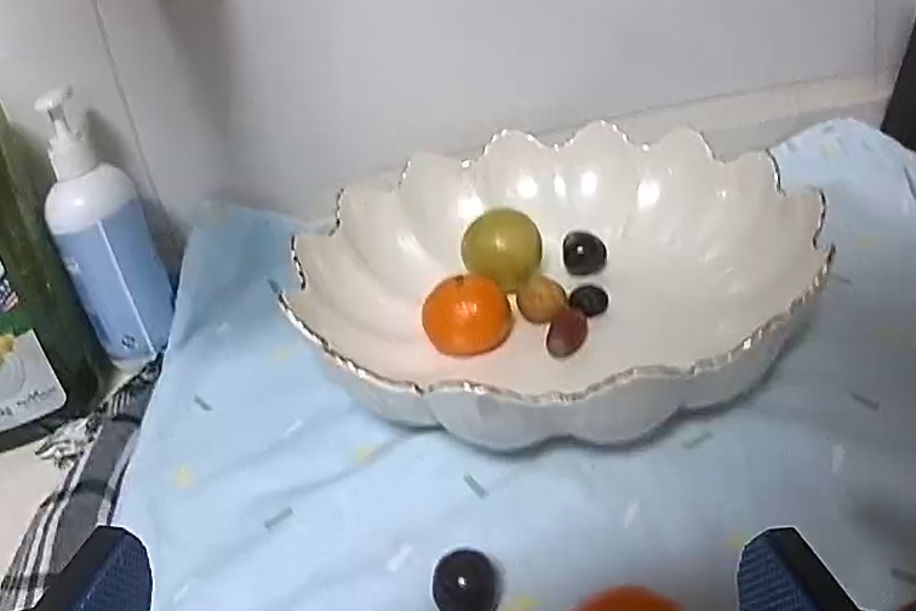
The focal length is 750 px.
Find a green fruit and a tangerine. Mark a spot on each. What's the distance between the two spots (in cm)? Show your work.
Green fruit: pixel (499, 240), depth ≈ 41.9 cm
Tangerine: pixel (468, 313), depth ≈ 38.1 cm
Difference across the image ≈ 4.6 cm
Depth difference = 41.9 - 38.1 = 3.8 cm
Total distance = sqrt(difference across the image^2 + depth difference^2) = sqrt(4.6^2 + 3.8^2) = 6.0 cm
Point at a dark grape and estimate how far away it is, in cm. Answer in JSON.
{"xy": [463, 583], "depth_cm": 25.9}
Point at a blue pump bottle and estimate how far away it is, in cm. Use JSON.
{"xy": [107, 249], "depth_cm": 40.7}
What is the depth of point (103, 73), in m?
0.42
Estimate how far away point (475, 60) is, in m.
0.48
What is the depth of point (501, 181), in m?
0.49
